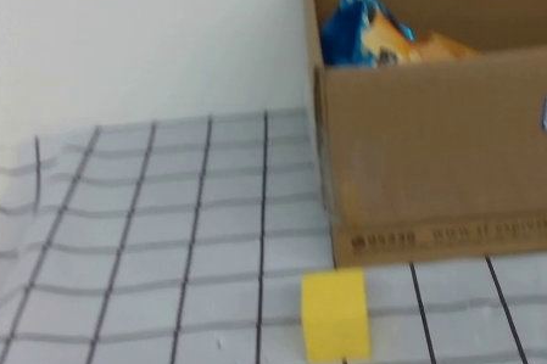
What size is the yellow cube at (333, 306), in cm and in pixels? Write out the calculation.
Actual size ≈ 4.8 cm
Edges: (330, 272), (338, 359)
Size in the image = √((338 − 330)² + (359 − 272)²) = 87 px
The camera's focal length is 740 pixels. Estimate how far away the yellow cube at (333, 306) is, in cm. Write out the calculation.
Distance = focal length × actual size / size in the image = 740 × 4.8 / 87 = 40.8 cm
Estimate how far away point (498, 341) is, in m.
0.423
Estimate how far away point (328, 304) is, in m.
0.407
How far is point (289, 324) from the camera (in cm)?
44.3
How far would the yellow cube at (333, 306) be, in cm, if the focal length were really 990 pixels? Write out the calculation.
Distance = focal length × actual size / size in the image = 990 × 4.8 / 87 = 54.6 cm
